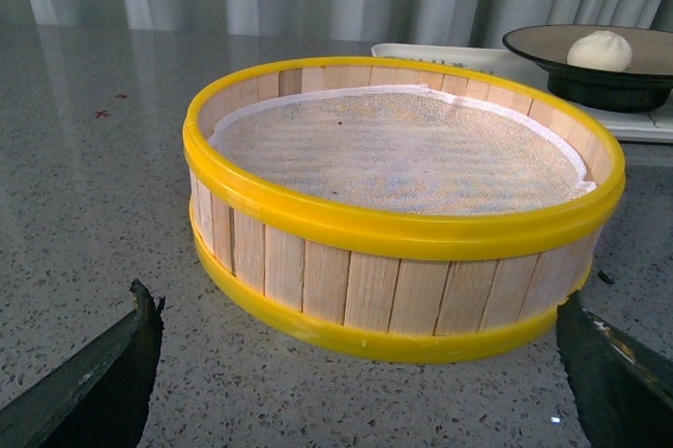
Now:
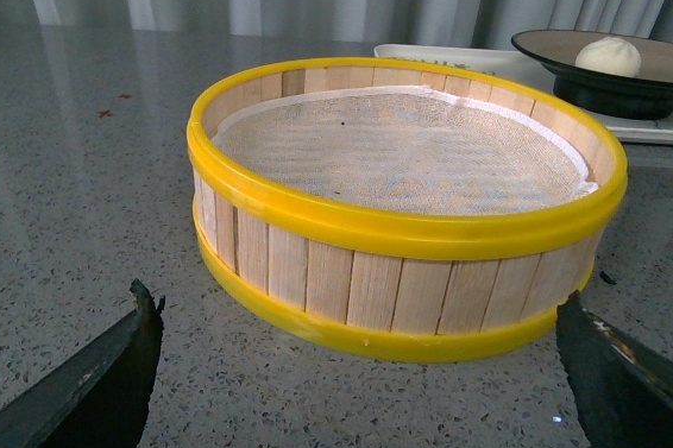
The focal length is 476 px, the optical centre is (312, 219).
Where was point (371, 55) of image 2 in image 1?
[369, 54]
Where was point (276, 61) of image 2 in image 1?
[273, 60]
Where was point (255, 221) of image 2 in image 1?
[251, 222]
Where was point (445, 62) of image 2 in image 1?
[443, 61]
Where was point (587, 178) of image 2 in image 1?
[585, 178]
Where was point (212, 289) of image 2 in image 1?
[208, 290]
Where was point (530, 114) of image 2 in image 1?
[528, 113]
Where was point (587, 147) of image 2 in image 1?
[585, 147]
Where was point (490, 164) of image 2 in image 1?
[488, 163]
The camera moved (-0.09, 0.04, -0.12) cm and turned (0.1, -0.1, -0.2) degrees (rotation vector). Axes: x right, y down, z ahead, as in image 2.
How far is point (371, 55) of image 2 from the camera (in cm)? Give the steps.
Match in image 1: (369, 54)
Lens distortion: small
Corrected for the turn = (369, 54) rotated by (-0.1, 0.1, 0.2) degrees = (370, 55)
Parallax in x = 370 - 371 = -1 px, too small to triangulate
Depth by eye ≈ 65.8 cm
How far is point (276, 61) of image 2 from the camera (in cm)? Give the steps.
Match in image 1: (273, 60)
Lens distortion: small
Corrected for the turn = (273, 60) rotated by (-0.1, 0.1, 0.2) degrees = (274, 61)
Parallax in x = 274 - 276 = -2 px, too small to triangulate
Depth by eye ≈ 59.8 cm
